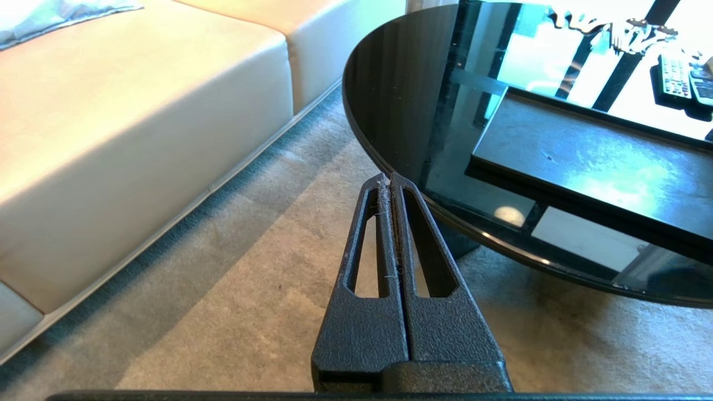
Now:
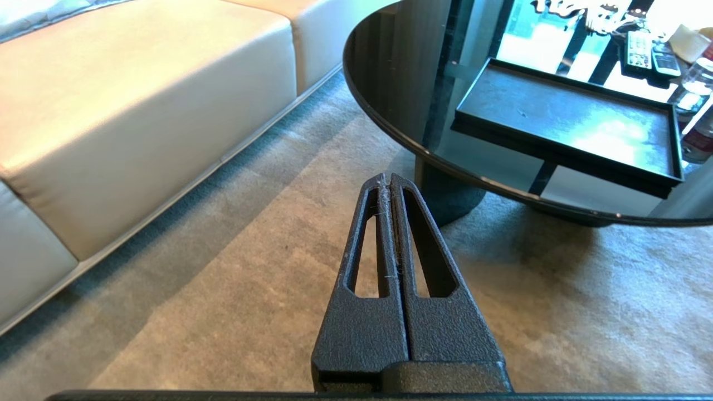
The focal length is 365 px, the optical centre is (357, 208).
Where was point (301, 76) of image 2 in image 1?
[298, 94]
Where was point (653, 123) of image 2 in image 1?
[700, 169]
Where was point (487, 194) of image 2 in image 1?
hidden
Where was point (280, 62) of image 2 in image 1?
[274, 81]
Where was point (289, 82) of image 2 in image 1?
[286, 102]
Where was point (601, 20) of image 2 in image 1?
[628, 37]
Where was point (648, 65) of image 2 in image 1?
[688, 94]
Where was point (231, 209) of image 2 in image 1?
[221, 242]
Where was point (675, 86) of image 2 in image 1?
out of view
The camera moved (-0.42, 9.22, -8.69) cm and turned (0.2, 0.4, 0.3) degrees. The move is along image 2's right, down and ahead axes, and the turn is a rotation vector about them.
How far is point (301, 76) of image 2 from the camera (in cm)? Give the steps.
In image 1: (298, 94)
Lens distortion: small
Without the rotation = (298, 94) rotated by (-0.2, -0.4, -0.3) degrees = (295, 96)
Shift in y = 96 - 76 = 20 px
Pixels from centre = 96 - 208 = -112 px
Depth = (focal length × move down - pixels from centre × move ahead) / shift = (365 × 9.22 - (-112) × (-8.69)) / 20 = (3365.3 - 973.28) / 20 = 2392.02 / 20 = 119.6 cm
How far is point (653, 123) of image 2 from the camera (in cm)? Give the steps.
In image 1: (700, 169)
Lens distortion: small
Without the rotation = (700, 169) rotated by (-0.2, -0.4, -0.3) degrees = (695, 169)
Shift in y = 169 - 123 = 46 px
Pixels from centre = 169 - 208 = -39 px
Depth = (focal length × move down - pixels from centre × move ahead) / shift = (365 × 9.22 - (-39) × (-8.69)) / 46 = (3365.3 - 338.91) / 46 = 3026.39 / 46 = 65.8 cm
